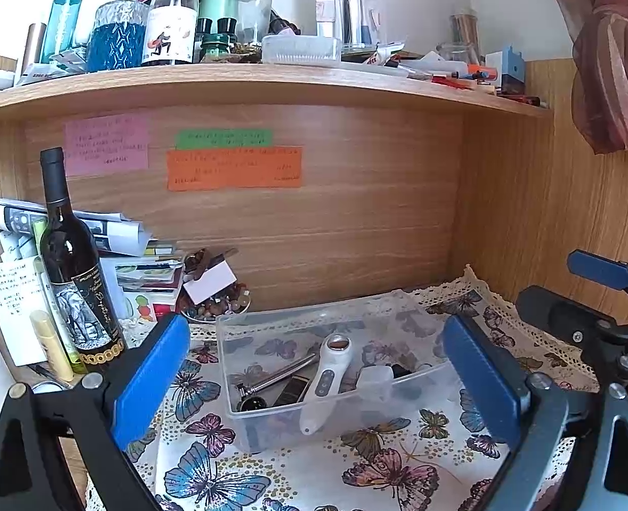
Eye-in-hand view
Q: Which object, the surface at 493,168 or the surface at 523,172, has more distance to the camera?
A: The surface at 493,168.
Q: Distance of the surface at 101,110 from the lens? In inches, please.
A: 13.3 inches.
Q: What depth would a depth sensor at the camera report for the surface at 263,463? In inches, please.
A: 9.8 inches.
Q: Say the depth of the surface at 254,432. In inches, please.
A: 9.7 inches.
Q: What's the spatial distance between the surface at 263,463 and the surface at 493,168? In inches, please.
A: 21.3 inches.
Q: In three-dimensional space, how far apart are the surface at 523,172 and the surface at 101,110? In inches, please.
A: 25.4 inches.
